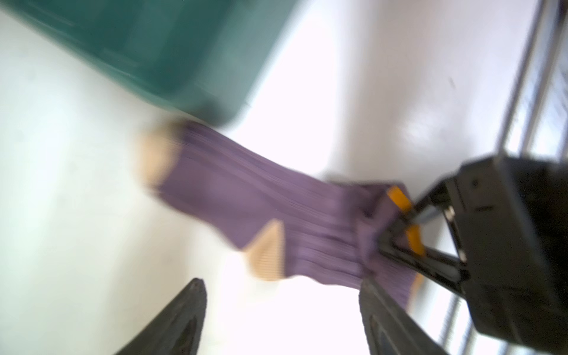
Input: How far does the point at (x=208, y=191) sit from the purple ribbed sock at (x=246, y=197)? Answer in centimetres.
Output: Close to 3.6 cm.
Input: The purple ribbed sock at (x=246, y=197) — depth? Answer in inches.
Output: The purple ribbed sock at (x=246, y=197) sits about 7.3 in away.
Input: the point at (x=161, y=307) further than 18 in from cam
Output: no
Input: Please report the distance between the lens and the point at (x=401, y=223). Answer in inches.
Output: That's 5.8 in.
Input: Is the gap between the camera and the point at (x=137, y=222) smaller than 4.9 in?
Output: no
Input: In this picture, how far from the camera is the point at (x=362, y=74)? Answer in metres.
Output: About 0.187 m from the camera.
